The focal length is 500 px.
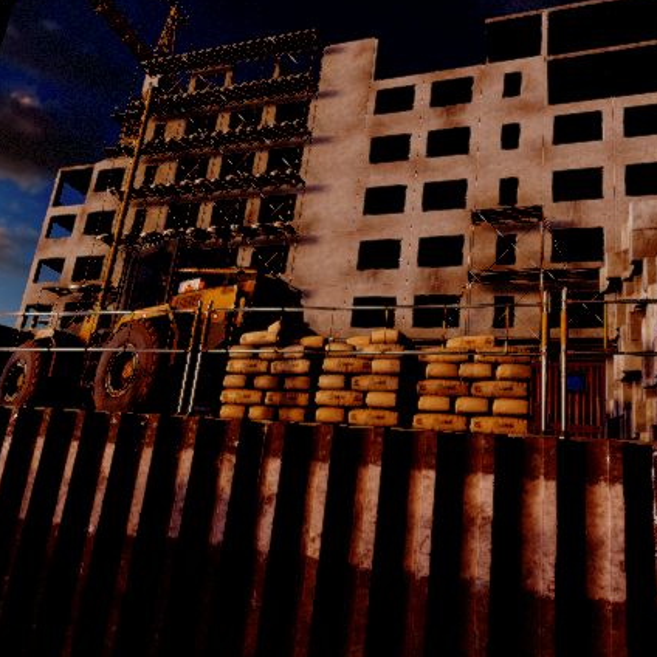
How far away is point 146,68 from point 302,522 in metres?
49.5

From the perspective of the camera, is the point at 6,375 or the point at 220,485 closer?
the point at 220,485

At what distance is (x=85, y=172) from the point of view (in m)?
46.7

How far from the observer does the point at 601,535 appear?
3.63m

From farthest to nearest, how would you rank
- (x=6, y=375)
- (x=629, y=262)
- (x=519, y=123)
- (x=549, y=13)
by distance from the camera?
(x=549, y=13), (x=519, y=123), (x=6, y=375), (x=629, y=262)

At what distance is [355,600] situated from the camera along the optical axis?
4092 mm

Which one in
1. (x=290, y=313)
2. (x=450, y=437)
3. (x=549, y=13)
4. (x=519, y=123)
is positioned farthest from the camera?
(x=549, y=13)

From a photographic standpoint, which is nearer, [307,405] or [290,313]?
[307,405]

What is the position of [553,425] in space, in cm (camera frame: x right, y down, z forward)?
(872, 373, 1825)

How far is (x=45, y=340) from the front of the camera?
1183 centimetres

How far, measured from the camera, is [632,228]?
18.4ft

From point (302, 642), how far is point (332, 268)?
1195 inches

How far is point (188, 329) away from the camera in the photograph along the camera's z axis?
8636 mm

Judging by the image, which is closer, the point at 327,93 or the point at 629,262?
the point at 629,262

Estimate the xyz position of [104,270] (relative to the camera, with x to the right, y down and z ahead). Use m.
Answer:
(-17.21, -4.35, 40.65)

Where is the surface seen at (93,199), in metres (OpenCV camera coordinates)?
(-19.30, -10.54, 44.18)

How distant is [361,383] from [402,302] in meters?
25.7

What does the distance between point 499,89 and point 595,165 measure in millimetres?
8683

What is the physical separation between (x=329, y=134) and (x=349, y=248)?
9641mm

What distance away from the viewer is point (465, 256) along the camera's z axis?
101 ft

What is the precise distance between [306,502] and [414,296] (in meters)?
27.3

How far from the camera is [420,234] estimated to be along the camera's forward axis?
32.3m

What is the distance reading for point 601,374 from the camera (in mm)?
18248
